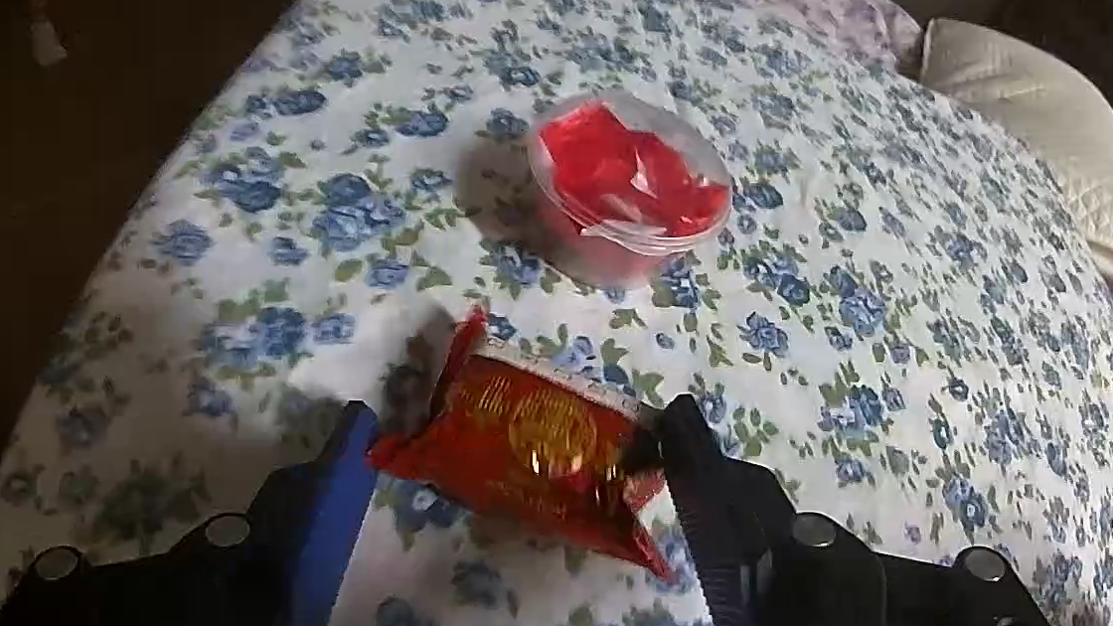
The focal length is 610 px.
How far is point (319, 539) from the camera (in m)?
0.08
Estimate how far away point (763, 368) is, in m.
0.16
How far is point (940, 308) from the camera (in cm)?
19.8
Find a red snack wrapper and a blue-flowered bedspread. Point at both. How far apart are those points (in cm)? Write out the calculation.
Red snack wrapper: at (537, 452), depth ≈ 11.2 cm
Blue-flowered bedspread: at (870, 417), depth ≈ 15.8 cm
Offset across the image ≈ 10.2 cm
Depth offset = 15.8 − 11.2 = 4.6 cm
Straight-line distance = √(offset across the image² + depth offset²) = √(10.2² + 4.6²) = 11.2 cm
